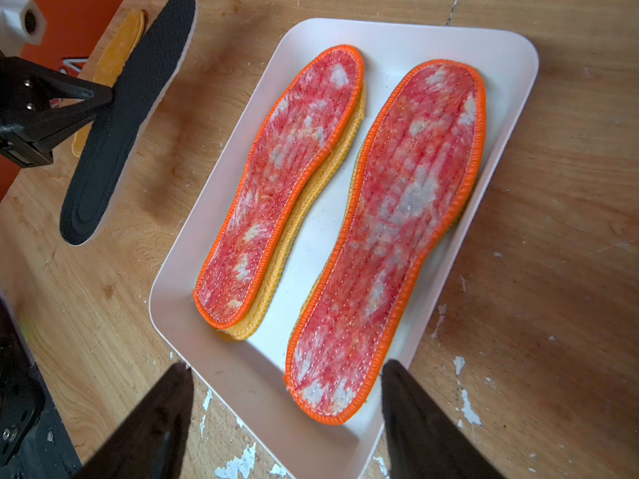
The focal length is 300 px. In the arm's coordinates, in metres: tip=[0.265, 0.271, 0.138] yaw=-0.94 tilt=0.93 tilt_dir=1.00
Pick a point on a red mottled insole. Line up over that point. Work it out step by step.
Red mottled insole: pixel (416, 176)
Where the gripper would land: (358, 358)
Error right in the picture ≈ 0.047 m
Error up in the picture ≈ 0.105 m
Picture right, in the arm's axes = (cos(yaw), sin(yaw)) = (cos(-0.94), sin(-0.94)) = (0.590, -0.808)
Picture up, in the arm's axes = (-sin(yaw), cos(yaw)) = (0.808, 0.590)
Move = error right × picture right + error up × picture up = 0.047 × (0.590, -0.808) + 0.105 × (0.808, 0.590) = (0.113, 0.024) m
Goal = tip + move = (0.265, 0.271) + (0.113, 0.024) = (0.378, 0.295) m
Length of the move = √(0.113² + 0.024²) = 0.116 m
Lined up to begin with (within 0.02 m)? 0.116 ≥ 0.02, so no
